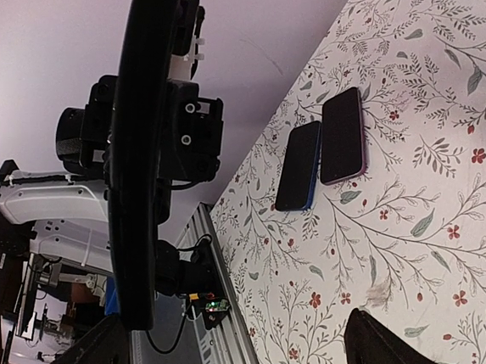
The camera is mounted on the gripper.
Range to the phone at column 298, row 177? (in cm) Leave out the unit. 42.9
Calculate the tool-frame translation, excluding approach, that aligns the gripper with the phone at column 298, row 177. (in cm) right: 9.8 / down: 8.5
